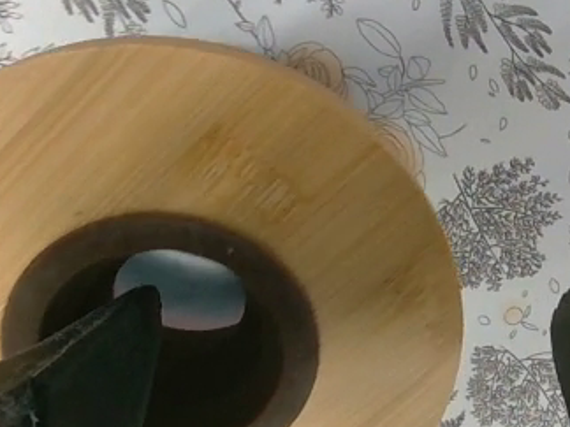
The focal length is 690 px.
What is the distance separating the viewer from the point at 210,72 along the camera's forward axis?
0.12 m

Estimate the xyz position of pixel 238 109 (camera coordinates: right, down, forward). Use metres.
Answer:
(-0.008, -0.018, 0.122)

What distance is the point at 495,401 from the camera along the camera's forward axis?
1.048 feet

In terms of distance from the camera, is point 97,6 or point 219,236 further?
point 97,6

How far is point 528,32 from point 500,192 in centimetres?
6.5

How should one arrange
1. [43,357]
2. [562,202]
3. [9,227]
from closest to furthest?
[43,357] → [9,227] → [562,202]

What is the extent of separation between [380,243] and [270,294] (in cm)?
2.4

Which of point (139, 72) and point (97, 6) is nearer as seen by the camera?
point (139, 72)

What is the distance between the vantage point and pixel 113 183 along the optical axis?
12.6cm

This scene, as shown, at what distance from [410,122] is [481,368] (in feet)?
0.41

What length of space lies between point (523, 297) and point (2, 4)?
0.778 feet

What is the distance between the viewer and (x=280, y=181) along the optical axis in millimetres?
126

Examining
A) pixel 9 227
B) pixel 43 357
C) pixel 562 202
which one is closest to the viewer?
pixel 43 357

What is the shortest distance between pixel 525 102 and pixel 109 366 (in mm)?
203

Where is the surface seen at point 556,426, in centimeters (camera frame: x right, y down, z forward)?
(13.4, 10.5, 32.5)

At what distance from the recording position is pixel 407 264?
0.433 feet

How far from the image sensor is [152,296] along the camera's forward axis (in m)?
0.15

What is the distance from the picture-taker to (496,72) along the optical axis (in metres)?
0.26

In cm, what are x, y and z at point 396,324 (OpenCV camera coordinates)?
(2.3, 2.2, 13.7)

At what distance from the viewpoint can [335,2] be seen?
0.25m

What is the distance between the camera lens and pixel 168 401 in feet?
0.51

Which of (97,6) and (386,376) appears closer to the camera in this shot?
(386,376)

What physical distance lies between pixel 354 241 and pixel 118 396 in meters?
0.05
